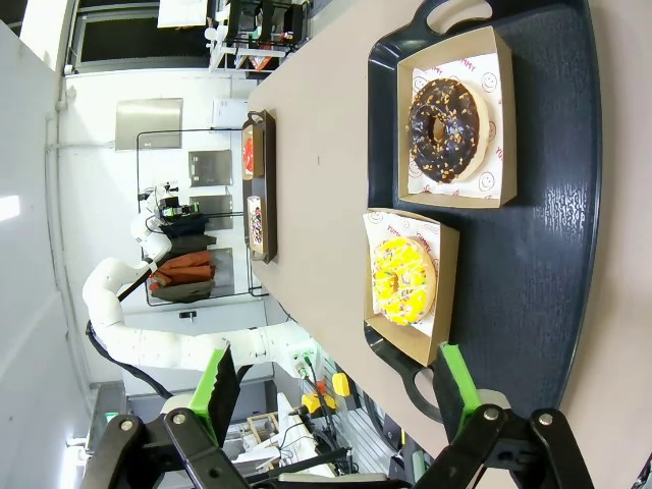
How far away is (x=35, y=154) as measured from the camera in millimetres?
2635

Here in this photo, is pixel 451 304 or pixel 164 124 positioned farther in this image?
pixel 164 124

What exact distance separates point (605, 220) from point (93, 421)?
15.472ft

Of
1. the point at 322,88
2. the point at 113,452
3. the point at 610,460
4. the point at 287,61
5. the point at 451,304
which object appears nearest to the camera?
the point at 113,452

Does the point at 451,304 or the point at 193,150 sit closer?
the point at 451,304

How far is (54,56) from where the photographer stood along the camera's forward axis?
106.66 inches

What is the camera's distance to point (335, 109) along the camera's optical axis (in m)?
0.56

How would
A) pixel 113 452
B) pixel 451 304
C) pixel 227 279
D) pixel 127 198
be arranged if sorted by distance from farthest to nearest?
pixel 227 279 > pixel 127 198 > pixel 451 304 > pixel 113 452

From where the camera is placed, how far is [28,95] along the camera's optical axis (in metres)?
2.30

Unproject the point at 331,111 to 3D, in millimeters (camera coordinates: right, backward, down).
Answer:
(8, -573, -229)

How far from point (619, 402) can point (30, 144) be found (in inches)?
152.22

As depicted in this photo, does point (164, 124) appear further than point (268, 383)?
No

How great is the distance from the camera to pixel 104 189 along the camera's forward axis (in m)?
3.53

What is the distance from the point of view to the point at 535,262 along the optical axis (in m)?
0.26

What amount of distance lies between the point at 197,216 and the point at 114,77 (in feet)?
6.29

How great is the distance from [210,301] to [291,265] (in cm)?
373.9

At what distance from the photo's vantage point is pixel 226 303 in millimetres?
4369

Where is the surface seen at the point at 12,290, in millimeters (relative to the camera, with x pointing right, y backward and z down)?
(-2462, -2139, 301)

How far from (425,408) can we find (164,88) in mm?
4316

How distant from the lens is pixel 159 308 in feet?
13.16

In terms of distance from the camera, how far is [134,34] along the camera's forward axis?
11.038 feet

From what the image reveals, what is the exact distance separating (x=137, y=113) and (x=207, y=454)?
4354 millimetres

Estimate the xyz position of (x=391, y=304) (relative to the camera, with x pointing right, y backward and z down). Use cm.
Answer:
(7.0, -39.3, 5.6)
